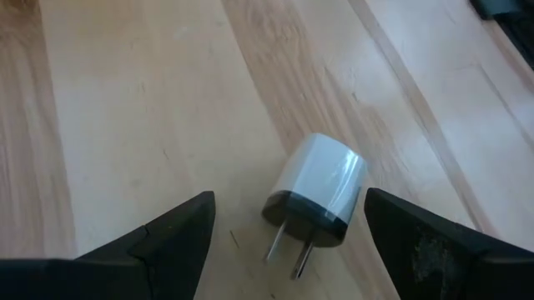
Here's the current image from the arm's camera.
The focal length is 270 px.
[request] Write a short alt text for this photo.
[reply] A white charger plug on a wooden surface between black gripper fingers.
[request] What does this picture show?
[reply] A small white and black charger plug with two metal prongs lies on a light wooden surface between two black gripper fingers.
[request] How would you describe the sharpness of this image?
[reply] The image is somewhat soft and lacks fine detail.
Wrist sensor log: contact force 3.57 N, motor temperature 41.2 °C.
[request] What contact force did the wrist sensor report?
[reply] 3.57 N
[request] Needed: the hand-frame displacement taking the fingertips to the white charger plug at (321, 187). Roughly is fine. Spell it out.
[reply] One centimetre to the right / one centimetre up / one centimetre back
